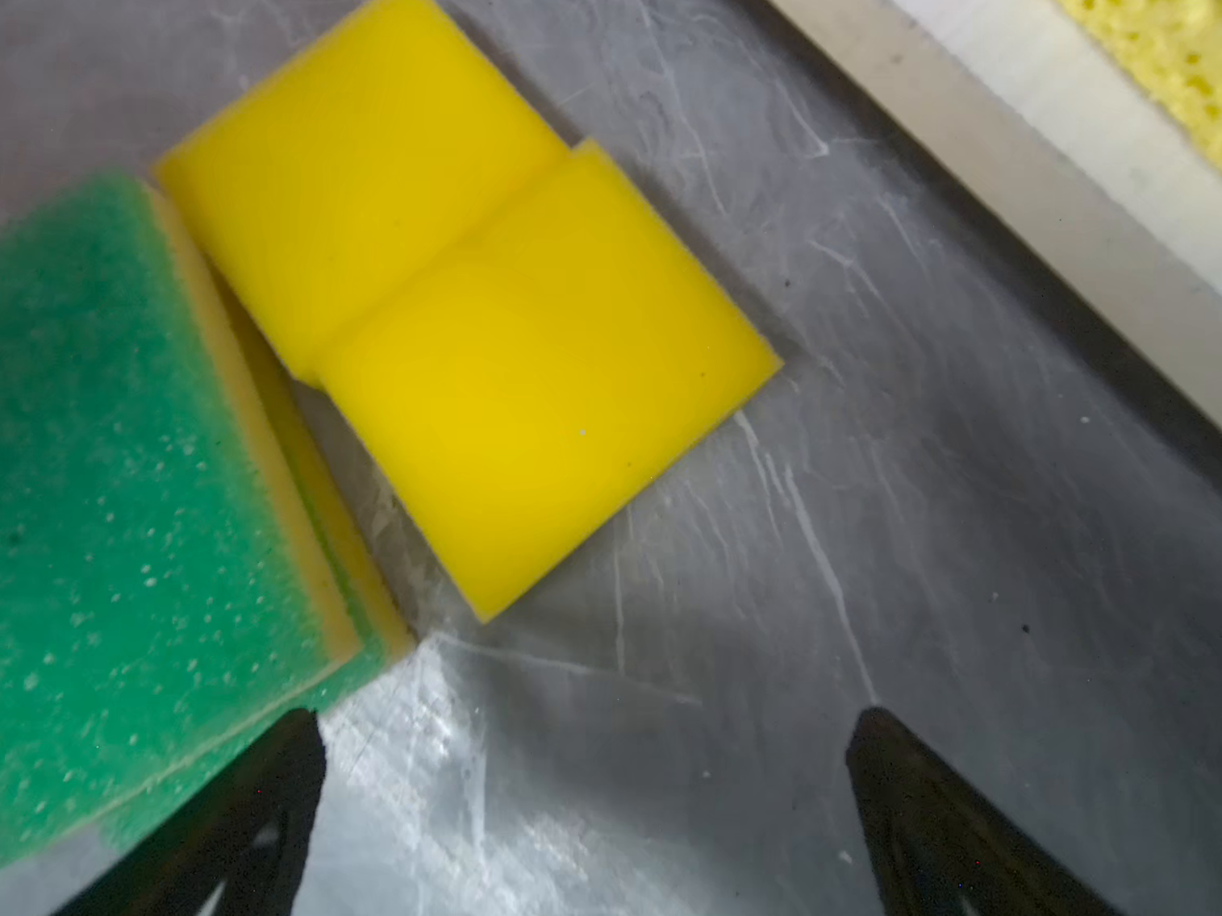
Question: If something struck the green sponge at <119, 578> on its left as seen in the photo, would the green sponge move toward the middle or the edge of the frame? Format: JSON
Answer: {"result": "the middle"}

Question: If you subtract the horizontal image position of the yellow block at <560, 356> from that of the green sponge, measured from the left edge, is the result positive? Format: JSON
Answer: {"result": "no"}

